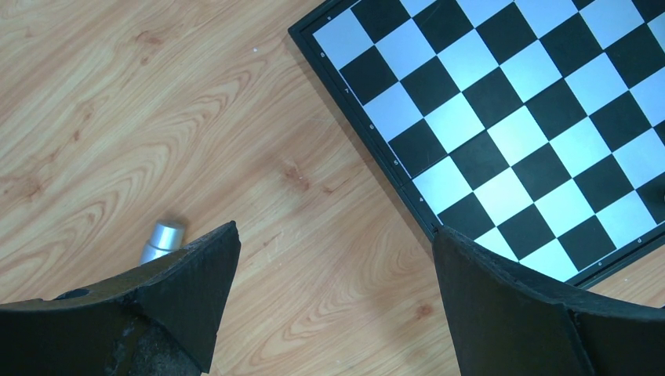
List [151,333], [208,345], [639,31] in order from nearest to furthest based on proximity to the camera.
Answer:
[151,333]
[208,345]
[639,31]

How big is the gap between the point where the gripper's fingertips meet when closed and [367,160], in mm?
160

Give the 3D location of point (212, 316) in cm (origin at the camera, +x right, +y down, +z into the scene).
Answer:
(-4.4, 4.4, 11.8)

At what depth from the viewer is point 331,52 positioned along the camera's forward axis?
274mm

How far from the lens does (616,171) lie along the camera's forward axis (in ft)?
0.881

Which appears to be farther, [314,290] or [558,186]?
[314,290]

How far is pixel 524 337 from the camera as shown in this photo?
7.7cm

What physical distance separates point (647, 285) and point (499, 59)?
0.784 ft

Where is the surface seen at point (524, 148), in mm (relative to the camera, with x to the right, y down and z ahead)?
(149, -34, 271)

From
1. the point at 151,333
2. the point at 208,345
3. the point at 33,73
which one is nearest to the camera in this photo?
the point at 151,333

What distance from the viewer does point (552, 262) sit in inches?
10.98

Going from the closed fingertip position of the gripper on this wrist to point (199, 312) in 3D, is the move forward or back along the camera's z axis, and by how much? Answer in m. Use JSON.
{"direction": "back", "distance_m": 0.043}

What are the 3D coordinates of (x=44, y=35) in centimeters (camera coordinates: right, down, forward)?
(-27.0, -14.3, 30.8)

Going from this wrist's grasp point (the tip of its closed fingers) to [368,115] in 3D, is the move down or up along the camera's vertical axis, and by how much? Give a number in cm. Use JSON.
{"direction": "up", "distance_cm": 7.9}

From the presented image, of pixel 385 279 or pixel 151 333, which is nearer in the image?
pixel 151 333

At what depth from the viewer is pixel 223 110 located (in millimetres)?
305

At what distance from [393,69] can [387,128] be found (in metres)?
0.048

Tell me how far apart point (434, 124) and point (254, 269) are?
0.672 feet

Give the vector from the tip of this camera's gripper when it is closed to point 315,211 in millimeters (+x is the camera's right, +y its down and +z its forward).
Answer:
(-19, 1, 159)

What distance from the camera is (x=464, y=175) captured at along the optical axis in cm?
27.6

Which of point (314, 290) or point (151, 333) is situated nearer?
point (151, 333)

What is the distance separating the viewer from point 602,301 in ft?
0.240

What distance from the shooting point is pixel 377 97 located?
275mm

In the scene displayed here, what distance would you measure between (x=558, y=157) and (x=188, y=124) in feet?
1.042

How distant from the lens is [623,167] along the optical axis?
0.268m

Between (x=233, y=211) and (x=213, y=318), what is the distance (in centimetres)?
20.3

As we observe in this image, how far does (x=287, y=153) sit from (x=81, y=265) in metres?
0.231
